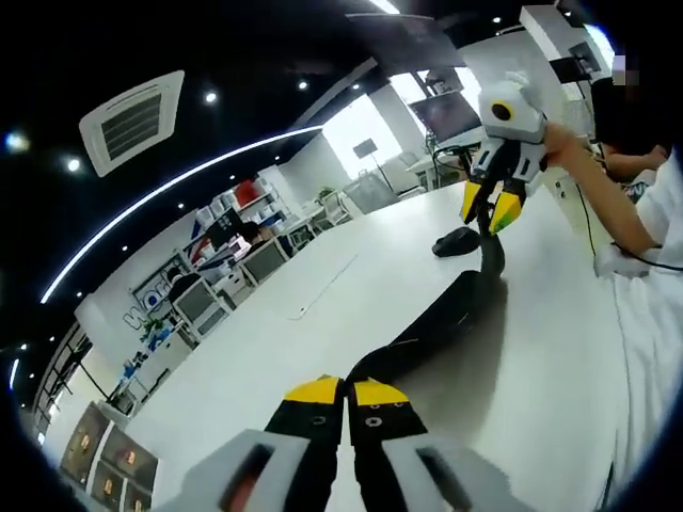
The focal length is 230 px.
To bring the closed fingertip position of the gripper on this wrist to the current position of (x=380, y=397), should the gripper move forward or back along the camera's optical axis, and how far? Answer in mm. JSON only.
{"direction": "back", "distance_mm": 40}

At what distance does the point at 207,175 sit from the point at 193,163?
911 millimetres

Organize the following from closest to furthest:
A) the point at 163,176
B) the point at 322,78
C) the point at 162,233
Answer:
1. the point at 163,176
2. the point at 322,78
3. the point at 162,233

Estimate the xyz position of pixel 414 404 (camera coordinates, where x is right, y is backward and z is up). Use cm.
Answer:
(7.1, -19.5, -13.9)

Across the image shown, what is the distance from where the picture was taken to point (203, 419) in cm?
32.9

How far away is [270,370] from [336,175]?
228.65 inches

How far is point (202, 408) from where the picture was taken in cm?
37.0

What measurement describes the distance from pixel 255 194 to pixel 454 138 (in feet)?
17.808

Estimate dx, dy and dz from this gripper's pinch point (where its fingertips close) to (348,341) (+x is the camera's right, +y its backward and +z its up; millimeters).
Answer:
(7, -227, -64)

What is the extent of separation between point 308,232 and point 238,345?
13.264ft

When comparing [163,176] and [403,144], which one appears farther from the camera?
[403,144]

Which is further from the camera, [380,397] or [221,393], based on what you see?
[221,393]

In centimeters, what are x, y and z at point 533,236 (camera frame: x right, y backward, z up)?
(32.0, -28.3, 5.9)

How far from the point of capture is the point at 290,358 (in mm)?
390

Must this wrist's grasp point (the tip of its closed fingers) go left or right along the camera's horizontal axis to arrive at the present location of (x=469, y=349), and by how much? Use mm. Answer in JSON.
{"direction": "right", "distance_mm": 140}

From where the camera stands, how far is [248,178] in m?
5.205

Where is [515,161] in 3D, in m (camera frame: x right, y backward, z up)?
(0.213, -0.196, 0.136)

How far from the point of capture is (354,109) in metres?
4.348

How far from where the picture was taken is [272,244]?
2.017 meters

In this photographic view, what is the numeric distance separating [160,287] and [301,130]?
4703 mm

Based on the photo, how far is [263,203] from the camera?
5375mm

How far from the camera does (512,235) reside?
322 mm

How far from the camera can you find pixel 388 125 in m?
4.233

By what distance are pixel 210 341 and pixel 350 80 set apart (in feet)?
15.439

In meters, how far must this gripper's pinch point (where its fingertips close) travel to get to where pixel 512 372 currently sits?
0.173

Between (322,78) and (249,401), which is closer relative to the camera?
(249,401)

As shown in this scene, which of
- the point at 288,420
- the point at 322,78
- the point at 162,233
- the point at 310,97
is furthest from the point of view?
the point at 162,233
